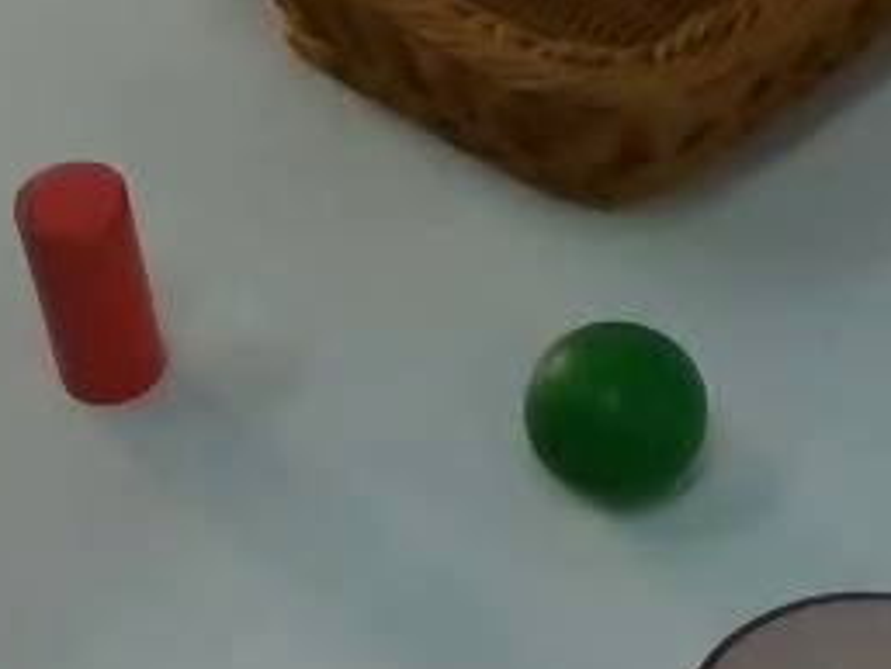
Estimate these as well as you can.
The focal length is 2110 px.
Question: If this photo were printed on thin paper and viewed from the printed side, on which side would the green ball be: left or right?
Answer: Right.

Question: Would the left arm have the shorter reach to the green ball, if arms stood at the photo's left and right edges?
Answer: No.

